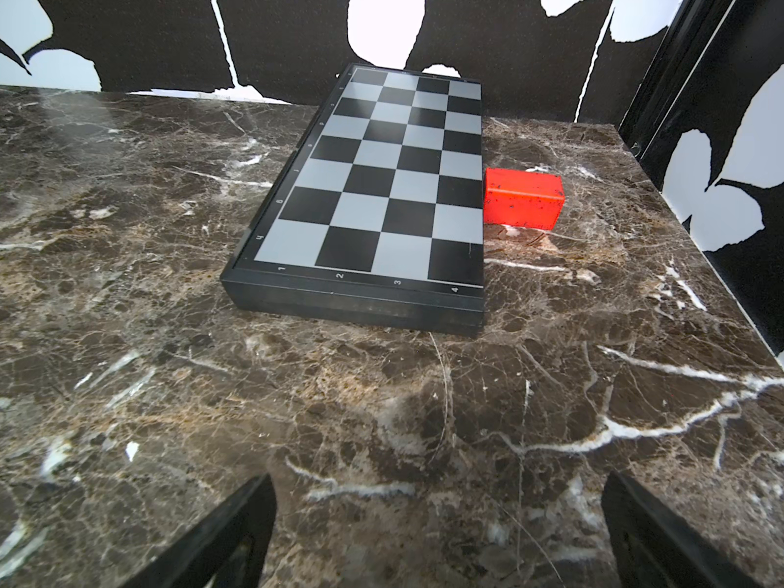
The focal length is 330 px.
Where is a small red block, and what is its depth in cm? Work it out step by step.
Pixel: (523, 196)
Edges: (485, 195), (563, 204)
Apparent size = sqrt((563 - 485)^2 + (204 - 195)^2) = 79 px
Real size: about 5.8 cm
Depth = focal length * real size / apparent size = 330 * 5.8 / 79 = 24.2 cm
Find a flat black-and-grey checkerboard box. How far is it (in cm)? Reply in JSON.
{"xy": [377, 188], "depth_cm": 22.8}
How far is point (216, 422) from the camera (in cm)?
16.2
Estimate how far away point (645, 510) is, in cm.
7.6
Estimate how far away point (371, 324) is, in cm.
19.7
